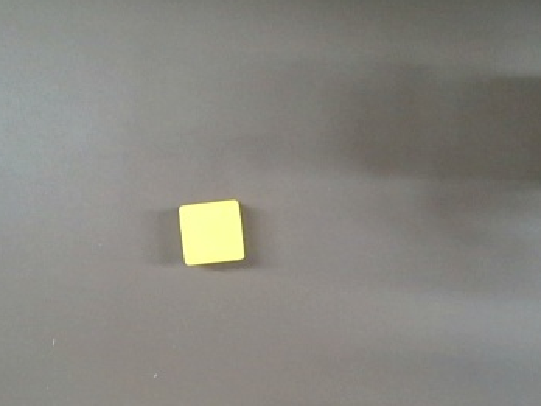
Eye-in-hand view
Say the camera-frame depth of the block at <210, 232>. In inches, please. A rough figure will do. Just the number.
19

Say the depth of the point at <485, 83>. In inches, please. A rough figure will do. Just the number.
22

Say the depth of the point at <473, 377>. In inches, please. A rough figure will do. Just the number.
22

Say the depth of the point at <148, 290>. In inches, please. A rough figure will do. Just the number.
21

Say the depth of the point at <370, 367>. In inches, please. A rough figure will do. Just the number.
22

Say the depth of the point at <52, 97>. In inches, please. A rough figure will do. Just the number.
21

